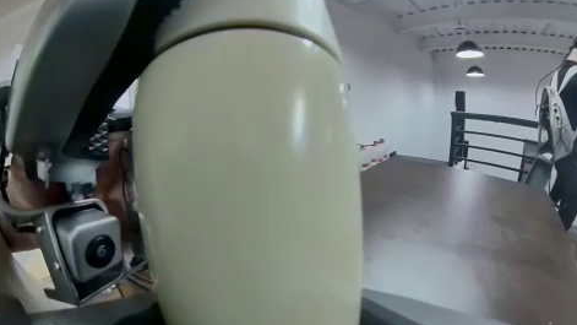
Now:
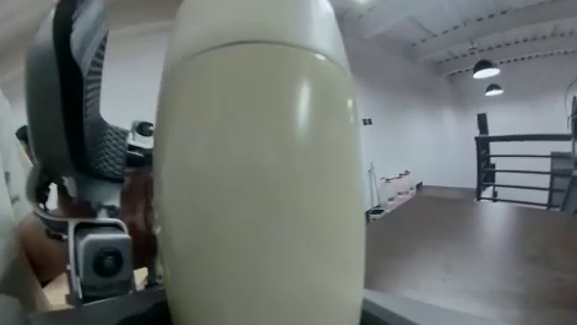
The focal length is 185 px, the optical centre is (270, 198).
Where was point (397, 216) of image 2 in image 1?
[371, 175]
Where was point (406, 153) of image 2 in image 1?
[381, 122]
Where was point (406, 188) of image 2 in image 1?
[379, 155]
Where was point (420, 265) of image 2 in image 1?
[394, 217]
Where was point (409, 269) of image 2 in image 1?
[383, 220]
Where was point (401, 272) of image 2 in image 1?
[375, 223]
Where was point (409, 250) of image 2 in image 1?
[383, 204]
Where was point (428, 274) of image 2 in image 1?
[401, 224]
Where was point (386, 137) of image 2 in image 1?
[363, 105]
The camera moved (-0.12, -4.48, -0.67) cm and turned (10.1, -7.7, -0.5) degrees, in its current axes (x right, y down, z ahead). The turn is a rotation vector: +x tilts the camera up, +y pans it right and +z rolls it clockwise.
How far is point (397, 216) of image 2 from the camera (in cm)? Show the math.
Match in image 1: (371, 175)
Lens distortion: too large to triangulate
Depth ≈ 66.1 cm
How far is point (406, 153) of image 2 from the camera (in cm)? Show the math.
Match in image 1: (381, 122)
Lens distortion: too large to triangulate
Depth ≈ 251.4 cm
